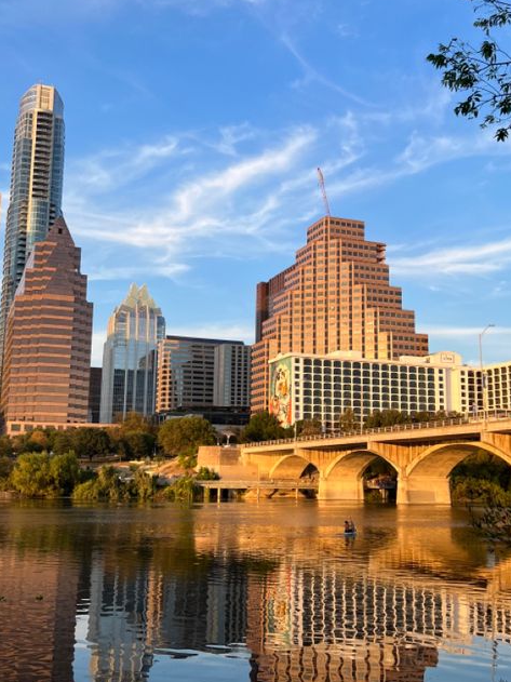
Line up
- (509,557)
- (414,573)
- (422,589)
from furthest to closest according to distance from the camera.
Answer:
1. (509,557)
2. (414,573)
3. (422,589)

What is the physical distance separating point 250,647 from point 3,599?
33.3 feet

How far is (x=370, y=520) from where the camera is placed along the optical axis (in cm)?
7856

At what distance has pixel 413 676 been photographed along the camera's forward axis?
1655 cm

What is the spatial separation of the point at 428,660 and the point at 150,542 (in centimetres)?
3505

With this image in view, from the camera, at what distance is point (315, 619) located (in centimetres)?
2307

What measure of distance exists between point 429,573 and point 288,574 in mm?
6329

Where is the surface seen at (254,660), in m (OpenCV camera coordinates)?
(-0.02, 7.56, 18.06)

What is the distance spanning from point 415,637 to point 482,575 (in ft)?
47.8

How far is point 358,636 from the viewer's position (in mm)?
20516

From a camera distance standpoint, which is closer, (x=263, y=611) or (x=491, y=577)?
(x=263, y=611)

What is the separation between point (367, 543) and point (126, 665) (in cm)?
3594

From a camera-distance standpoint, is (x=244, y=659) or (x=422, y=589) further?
(x=422, y=589)

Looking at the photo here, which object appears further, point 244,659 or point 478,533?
point 244,659

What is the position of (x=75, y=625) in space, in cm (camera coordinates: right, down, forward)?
(-506, 799, 2160)

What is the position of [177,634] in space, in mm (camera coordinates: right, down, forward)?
(-2112, 8020, 20904)

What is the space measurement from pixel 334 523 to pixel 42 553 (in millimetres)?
39701

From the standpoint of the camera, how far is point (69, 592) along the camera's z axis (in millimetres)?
27624

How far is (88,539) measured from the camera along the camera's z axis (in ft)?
164

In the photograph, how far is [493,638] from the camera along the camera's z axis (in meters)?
20.3

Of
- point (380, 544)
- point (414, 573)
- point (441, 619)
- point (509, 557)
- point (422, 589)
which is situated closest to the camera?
point (441, 619)

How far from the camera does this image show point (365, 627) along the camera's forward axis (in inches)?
856

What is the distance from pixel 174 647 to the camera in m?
19.4
